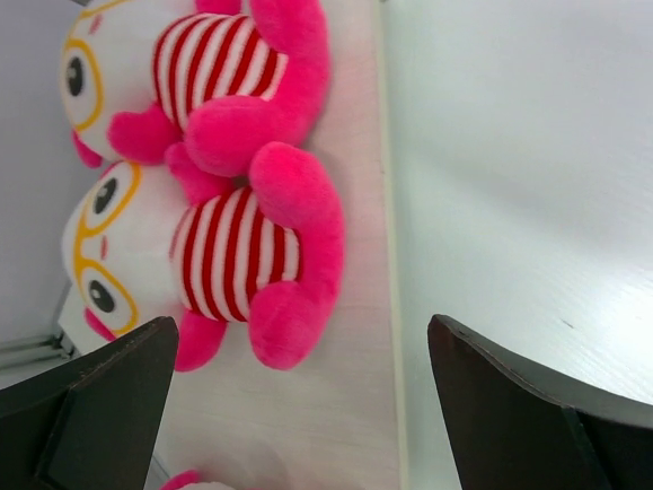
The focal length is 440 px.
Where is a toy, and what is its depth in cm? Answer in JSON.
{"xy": [230, 81], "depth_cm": 22.6}
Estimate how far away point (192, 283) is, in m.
0.242
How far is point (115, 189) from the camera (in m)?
0.258
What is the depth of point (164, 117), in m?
0.252
